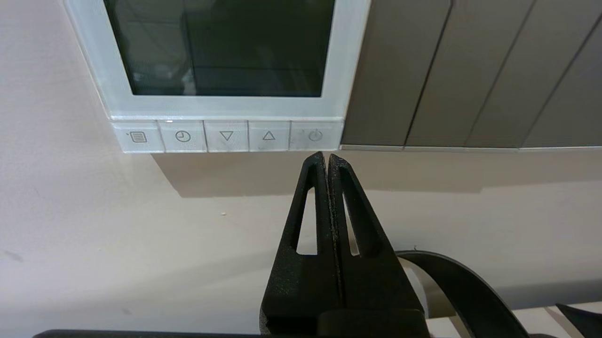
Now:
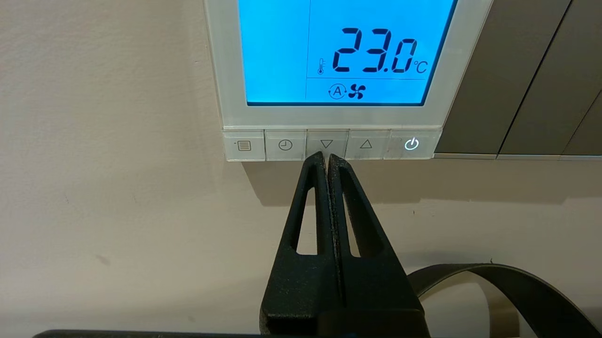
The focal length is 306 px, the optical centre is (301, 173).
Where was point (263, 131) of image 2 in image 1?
[156, 122]
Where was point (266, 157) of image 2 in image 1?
[165, 149]
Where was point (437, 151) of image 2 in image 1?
[343, 143]
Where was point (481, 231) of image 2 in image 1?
[407, 219]
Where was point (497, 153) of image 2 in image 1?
[403, 145]
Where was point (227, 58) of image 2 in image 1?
[100, 44]
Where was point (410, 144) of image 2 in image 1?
[313, 136]
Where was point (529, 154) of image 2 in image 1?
[434, 147]
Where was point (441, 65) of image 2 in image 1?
[333, 56]
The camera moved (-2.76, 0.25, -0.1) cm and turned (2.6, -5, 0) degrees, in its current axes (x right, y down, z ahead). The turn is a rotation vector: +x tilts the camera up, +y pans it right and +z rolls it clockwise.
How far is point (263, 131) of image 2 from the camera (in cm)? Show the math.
In image 1: (156, 122)
Lens distortion: small
Corrected for the turn = (156, 122) rotated by (-2.6, 5, 0) degrees = (188, 138)
Disparity in x = 188 - 263 = -75 px
Pixels from centre = 188 - 301 = -113 px
Depth = (focal length * move right - pixels from centre * move ahead) / disparity = (306 * (-2.76) - (-113) * (-0.1)) / (-75) = (-844.56 - 11.3) / (-75) = -855.86 / (-75) = 11.4 cm
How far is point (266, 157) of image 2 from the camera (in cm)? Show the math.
In image 1: (165, 149)
Lens distortion: small
Corrected for the turn = (165, 149) rotated by (-2.6, 5, 0) degrees = (196, 164)
Disparity in x = 196 - 266 = -70 px
Pixels from centre = 196 - 301 = -105 px
Depth = (focal length * move right - pixels from centre * move ahead) / disparity = (306 * (-2.76) - (-105) * (-0.1)) / (-70) = (-844.56 - 10.5) / (-70) = -855.06 / (-70) = 12.2 cm
